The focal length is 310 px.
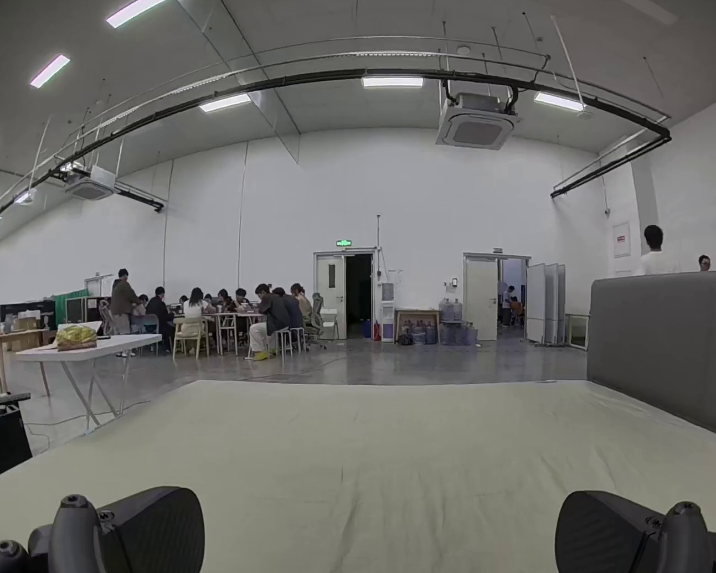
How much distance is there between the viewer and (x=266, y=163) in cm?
785.4

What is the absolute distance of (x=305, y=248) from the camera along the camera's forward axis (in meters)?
7.650

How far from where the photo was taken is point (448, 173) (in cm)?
746.5

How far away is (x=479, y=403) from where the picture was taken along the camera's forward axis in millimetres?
1028

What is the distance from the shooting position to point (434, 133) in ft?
24.718

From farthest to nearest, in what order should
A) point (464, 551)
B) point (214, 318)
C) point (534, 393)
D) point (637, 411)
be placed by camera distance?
1. point (214, 318)
2. point (534, 393)
3. point (637, 411)
4. point (464, 551)

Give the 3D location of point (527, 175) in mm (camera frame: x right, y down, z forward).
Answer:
(4335, -3108, 7265)

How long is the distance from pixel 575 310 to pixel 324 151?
25.141ft

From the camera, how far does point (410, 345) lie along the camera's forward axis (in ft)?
21.381

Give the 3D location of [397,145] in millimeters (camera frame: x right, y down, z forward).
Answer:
(946, -3634, 7602)

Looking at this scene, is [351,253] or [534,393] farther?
[351,253]

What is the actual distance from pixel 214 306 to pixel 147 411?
16.697 feet

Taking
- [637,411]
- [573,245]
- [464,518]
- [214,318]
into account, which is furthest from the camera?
[573,245]

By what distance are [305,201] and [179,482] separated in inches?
302.94

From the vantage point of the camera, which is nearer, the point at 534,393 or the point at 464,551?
the point at 464,551

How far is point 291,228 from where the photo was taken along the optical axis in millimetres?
7705

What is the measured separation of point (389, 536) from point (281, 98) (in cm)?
770.5

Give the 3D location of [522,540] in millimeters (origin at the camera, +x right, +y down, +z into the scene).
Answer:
(248, 378, 322)

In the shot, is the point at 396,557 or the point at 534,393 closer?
the point at 396,557

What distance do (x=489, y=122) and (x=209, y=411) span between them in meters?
4.440

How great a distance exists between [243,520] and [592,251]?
30.579 ft

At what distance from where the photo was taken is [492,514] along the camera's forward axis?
0.406 m

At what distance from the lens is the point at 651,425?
2.032 feet
